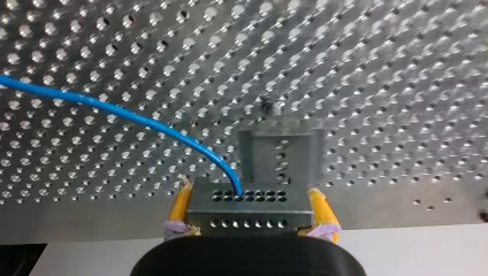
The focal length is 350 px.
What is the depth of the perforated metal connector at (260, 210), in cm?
11.5
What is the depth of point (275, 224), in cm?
11.4
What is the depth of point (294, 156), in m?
0.179
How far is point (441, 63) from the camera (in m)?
0.268
